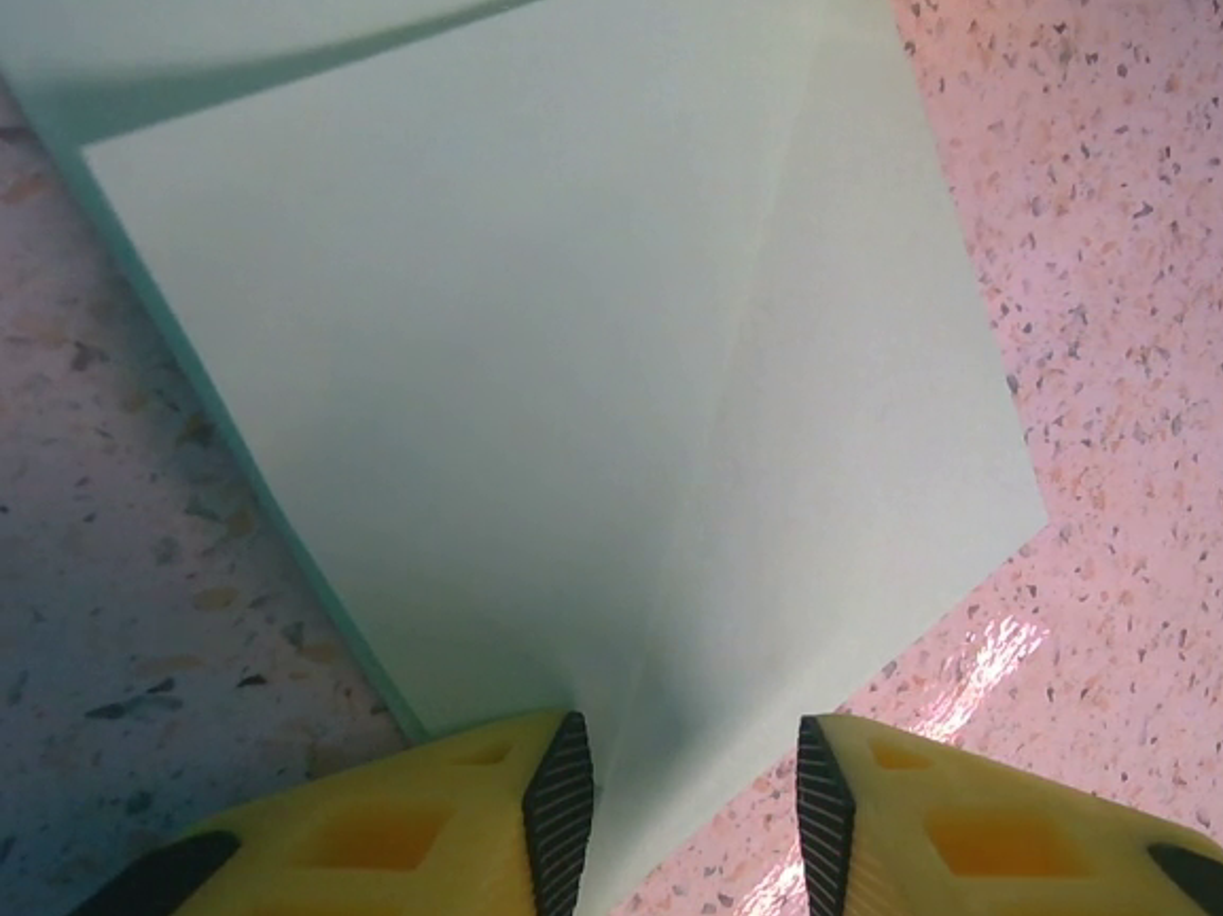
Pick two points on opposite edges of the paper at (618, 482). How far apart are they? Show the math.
True size ≈ 9.4 cm
Edge pixels: (468, 24), (722, 800)
Size in the image = √((722 - 468)² + (800 - 24)²) = 817 px
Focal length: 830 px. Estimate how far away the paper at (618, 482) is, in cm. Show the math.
Depth = focal length · true size / size in the image = 830 · 9.4 / 817 = 9.5 cm
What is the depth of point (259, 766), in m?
0.08
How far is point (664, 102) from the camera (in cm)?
9.3
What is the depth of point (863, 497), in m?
0.11
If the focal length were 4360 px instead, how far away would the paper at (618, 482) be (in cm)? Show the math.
Depth = focal length · true size / size in the image = 4360 · 9.4 / 817 = 50.2 cm
